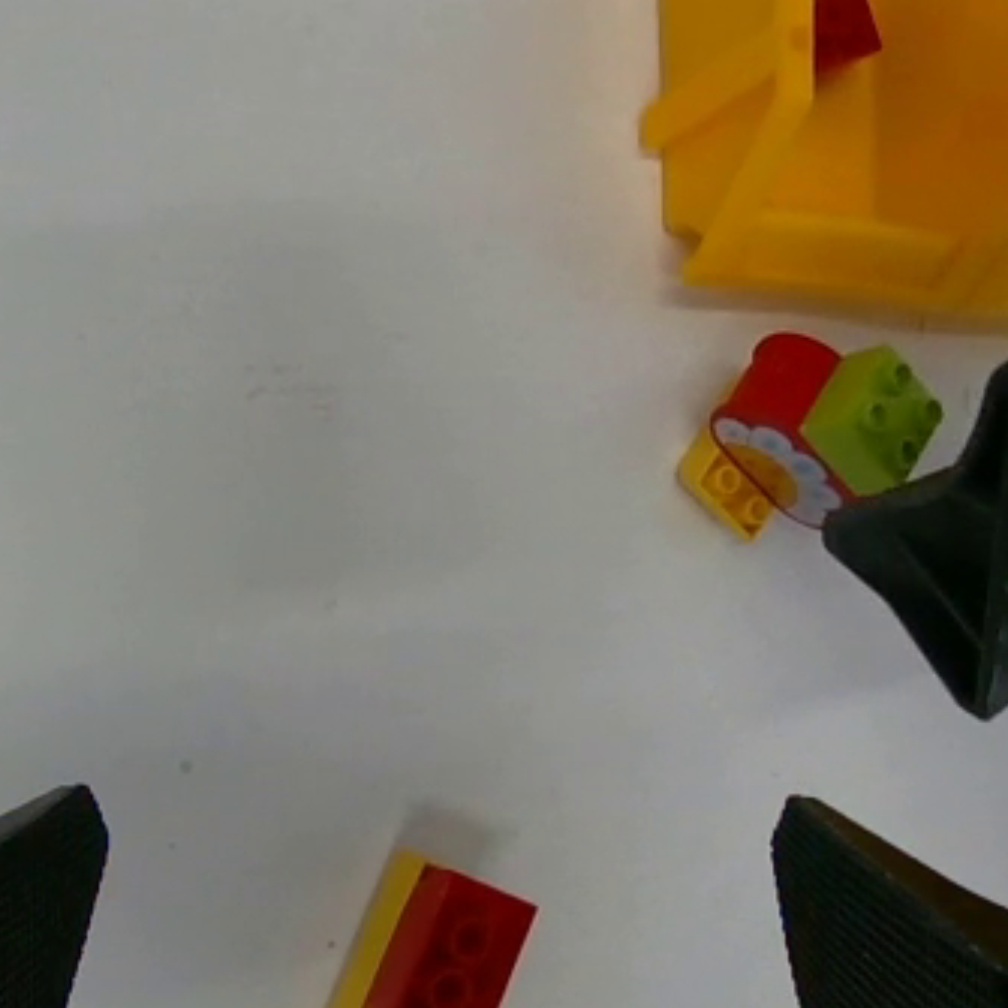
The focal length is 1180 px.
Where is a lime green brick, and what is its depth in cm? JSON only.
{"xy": [877, 416], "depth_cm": 35.6}
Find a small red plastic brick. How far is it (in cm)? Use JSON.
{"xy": [440, 982], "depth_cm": 33.4}
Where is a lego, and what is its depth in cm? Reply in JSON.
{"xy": [407, 868], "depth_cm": 35.6}
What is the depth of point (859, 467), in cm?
36.6
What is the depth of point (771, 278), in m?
0.395
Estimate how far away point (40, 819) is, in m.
0.132
